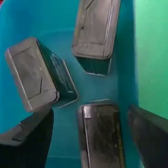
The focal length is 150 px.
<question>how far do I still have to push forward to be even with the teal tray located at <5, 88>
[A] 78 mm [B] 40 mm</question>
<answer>B</answer>
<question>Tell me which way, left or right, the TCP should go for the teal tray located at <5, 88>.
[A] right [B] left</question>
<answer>B</answer>
